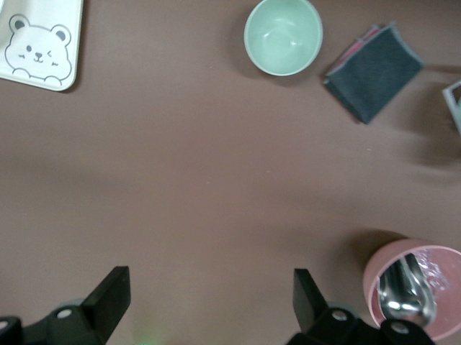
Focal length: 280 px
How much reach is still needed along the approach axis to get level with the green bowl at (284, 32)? 337 mm.
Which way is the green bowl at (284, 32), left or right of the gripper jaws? Right.
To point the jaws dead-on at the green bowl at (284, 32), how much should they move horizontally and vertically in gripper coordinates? 102 mm to the right; 262 mm up.
